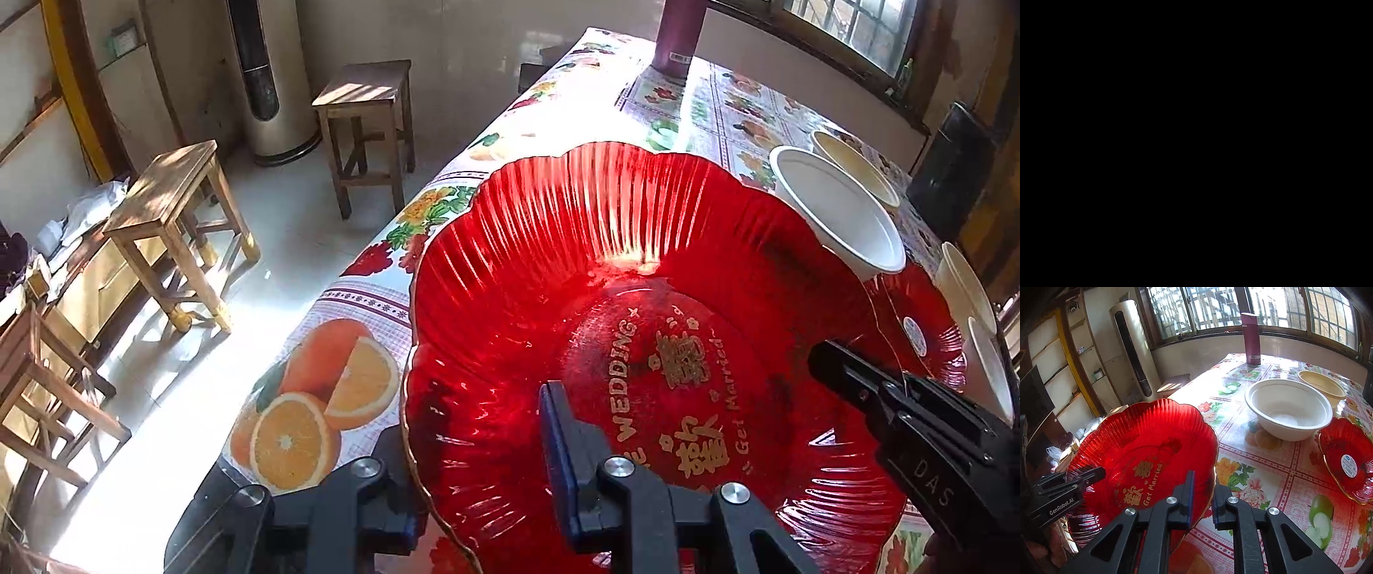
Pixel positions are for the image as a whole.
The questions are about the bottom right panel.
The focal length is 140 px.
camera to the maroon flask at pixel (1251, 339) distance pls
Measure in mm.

384 mm.

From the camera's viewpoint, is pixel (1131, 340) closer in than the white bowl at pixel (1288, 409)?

No.

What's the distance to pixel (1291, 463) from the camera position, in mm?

155 mm.

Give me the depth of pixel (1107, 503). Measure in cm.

13.6 cm.

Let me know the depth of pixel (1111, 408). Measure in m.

1.623 m.

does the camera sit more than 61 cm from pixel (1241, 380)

No.

